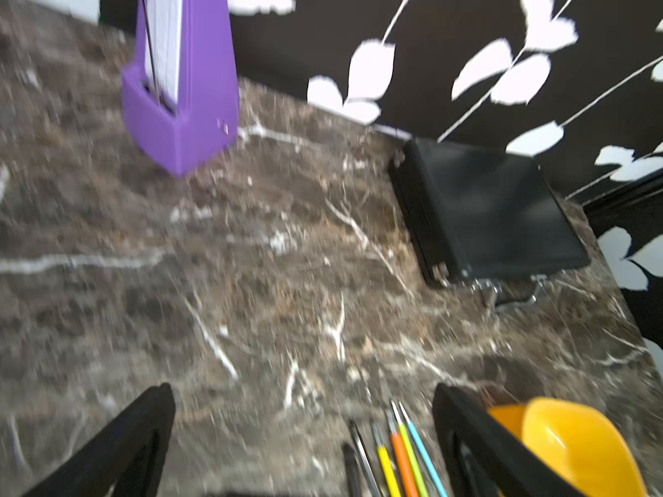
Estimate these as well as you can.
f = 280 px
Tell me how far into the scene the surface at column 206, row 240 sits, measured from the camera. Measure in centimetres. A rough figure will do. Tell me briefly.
The estimated depth of the surface at column 206, row 240 from the camera is 30 cm.
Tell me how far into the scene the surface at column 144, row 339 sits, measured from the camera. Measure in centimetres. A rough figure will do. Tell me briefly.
The estimated depth of the surface at column 144, row 339 from the camera is 24 cm.
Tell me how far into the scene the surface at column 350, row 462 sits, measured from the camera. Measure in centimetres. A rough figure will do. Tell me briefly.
The estimated depth of the surface at column 350, row 462 from the camera is 27 cm.
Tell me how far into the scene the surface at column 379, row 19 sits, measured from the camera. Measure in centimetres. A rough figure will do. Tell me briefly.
The estimated depth of the surface at column 379, row 19 from the camera is 38 cm.
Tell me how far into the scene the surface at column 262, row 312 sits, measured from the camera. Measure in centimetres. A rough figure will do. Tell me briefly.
The estimated depth of the surface at column 262, row 312 from the camera is 29 cm.
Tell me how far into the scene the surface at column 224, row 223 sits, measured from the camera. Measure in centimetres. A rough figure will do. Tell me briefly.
The estimated depth of the surface at column 224, row 223 from the camera is 31 cm.
